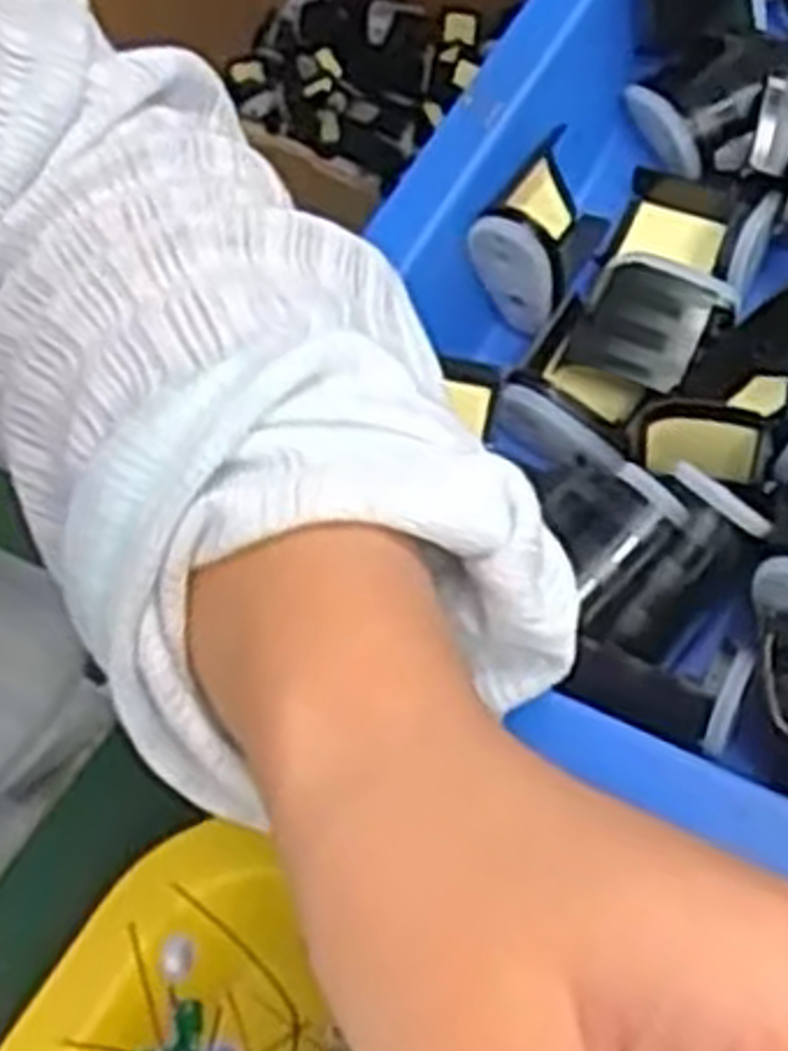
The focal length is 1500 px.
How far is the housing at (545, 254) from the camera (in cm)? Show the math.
Opposite edges: (553, 139), (525, 343)
Actual span ≈ 5.3 cm
Span in the image = √((553 - 525)² + (343 - 139)²) = 206 px
Depth = focal length × actual span / span in the image = 1500 × 5.3 / 206 = 38.6 cm
